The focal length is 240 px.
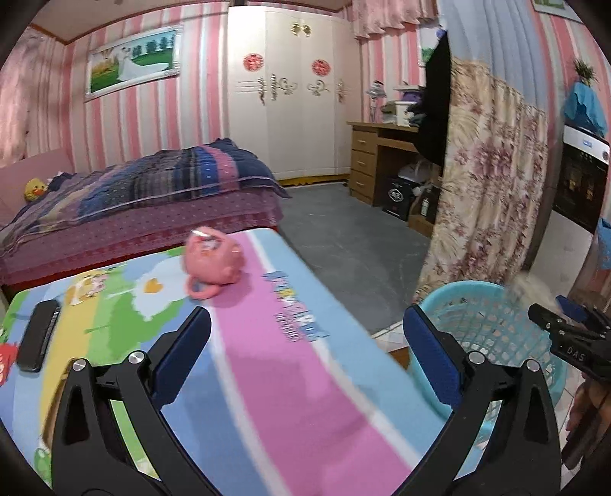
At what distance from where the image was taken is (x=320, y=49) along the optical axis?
1.971m

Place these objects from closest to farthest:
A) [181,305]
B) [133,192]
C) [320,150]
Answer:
[181,305]
[133,192]
[320,150]

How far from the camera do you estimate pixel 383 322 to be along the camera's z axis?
2.889ft

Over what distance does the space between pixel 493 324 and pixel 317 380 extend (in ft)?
1.031

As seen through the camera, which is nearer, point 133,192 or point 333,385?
point 333,385

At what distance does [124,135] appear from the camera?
78.22 inches

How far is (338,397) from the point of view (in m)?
0.183

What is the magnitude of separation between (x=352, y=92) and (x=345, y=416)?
296.2 cm

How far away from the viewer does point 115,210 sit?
2.604 ft

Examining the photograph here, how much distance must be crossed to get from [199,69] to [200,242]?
292.0 cm

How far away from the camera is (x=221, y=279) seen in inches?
12.02

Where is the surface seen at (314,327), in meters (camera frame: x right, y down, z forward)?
(0.011, 0.097, 0.260)

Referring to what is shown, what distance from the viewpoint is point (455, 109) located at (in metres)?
0.505

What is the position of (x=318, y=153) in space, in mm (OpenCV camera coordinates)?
(149, -1010, 2539)

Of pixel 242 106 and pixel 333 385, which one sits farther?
pixel 242 106

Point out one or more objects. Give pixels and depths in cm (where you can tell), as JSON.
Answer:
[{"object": "pink mug-shaped toy", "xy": [212, 263], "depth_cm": 29.4}, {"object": "white wad", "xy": [531, 290]}, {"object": "black remote", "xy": [38, 336]}, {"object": "bed", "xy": [153, 191], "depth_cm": 86.6}, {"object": "wooden desk", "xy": [378, 153], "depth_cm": 179.8}, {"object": "white wardrobe", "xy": [290, 95], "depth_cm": 212.6}]

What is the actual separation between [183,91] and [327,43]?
1.761 m

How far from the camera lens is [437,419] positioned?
14.5 cm
